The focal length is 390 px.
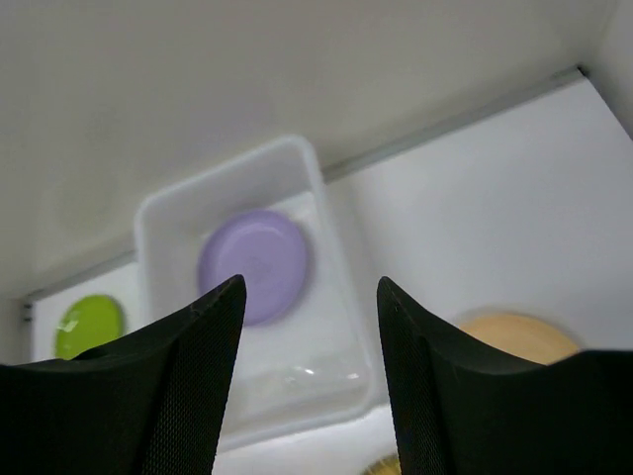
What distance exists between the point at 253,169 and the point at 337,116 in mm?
151

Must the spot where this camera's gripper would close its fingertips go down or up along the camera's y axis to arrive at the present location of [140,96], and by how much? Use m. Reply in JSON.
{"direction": "up", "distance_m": 0.180}

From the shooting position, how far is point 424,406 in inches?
2.97

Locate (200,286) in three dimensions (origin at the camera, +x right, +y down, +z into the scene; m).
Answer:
(-0.211, 0.087, 0.653)

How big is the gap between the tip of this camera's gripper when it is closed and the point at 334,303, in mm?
455

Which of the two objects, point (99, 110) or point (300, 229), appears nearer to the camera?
point (99, 110)

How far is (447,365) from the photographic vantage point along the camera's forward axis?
0.067 meters

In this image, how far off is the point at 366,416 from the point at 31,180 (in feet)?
1.849

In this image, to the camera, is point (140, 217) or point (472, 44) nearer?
point (472, 44)

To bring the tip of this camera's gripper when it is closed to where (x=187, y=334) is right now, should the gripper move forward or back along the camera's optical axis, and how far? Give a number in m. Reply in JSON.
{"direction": "back", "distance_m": 0.059}

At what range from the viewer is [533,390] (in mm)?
42

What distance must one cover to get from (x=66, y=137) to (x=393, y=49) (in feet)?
1.374

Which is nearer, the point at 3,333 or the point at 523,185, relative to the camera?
the point at 523,185

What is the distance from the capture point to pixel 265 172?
2.001 ft

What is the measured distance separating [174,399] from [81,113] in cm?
48.1

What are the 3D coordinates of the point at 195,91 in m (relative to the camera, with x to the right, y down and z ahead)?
(-0.156, -0.172, 0.463)

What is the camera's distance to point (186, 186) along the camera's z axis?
598mm

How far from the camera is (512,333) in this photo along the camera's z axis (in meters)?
0.505

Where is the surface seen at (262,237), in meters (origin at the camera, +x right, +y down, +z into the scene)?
(-0.108, 0.006, 0.669)

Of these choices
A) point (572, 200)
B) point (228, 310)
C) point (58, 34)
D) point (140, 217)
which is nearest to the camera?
point (228, 310)

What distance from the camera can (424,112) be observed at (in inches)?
24.08

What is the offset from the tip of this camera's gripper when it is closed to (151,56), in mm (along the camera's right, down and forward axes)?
(-178, -208, 259)

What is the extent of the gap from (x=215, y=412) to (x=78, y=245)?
72.8 centimetres

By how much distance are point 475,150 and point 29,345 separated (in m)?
0.923

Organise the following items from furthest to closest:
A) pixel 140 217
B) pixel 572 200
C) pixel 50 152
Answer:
pixel 140 217
pixel 572 200
pixel 50 152

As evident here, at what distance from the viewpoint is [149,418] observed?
0.070 metres

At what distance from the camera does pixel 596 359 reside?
0.034 meters
